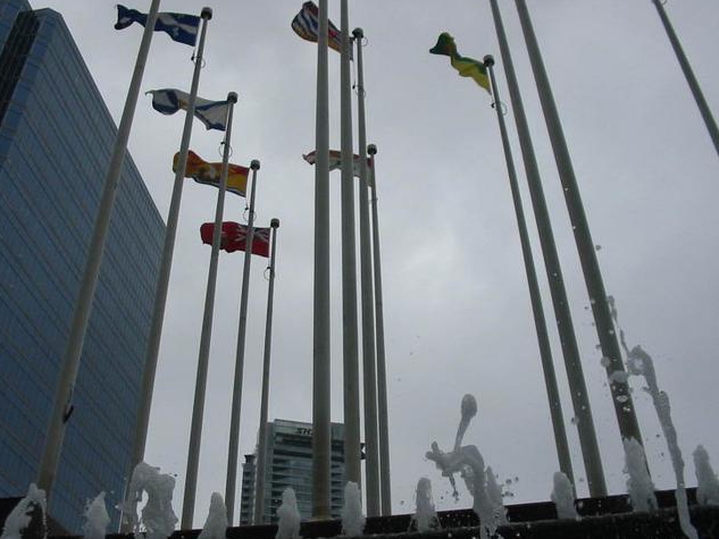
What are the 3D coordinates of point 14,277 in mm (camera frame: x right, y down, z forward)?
(-29088, 669, 61754)

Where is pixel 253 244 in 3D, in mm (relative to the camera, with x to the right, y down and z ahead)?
(-3627, -858, 25237)

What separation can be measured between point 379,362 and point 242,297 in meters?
6.00

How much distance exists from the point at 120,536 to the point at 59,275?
2685 inches

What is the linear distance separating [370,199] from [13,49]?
59.3 metres

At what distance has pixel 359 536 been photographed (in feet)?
23.2

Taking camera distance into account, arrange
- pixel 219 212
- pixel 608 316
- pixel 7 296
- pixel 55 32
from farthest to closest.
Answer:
pixel 55 32, pixel 7 296, pixel 219 212, pixel 608 316

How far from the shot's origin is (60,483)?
222 feet

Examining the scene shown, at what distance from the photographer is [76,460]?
71.8 metres

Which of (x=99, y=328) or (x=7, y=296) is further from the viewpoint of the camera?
(x=99, y=328)

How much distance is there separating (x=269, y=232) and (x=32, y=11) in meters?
61.3

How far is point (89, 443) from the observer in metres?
75.4

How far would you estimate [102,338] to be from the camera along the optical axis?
79131mm

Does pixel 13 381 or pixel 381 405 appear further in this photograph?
pixel 13 381

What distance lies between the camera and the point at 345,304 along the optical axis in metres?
12.2

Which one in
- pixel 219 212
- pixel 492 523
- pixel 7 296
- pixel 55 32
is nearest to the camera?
pixel 492 523

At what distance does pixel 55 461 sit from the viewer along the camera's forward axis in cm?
1063

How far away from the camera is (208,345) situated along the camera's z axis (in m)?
19.3

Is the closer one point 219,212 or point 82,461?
point 219,212

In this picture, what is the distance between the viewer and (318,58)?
15.1 meters

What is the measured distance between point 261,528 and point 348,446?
3459 millimetres

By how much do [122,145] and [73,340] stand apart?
446 cm

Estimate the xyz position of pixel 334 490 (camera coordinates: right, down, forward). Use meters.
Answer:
(-1.56, 13.79, 45.78)
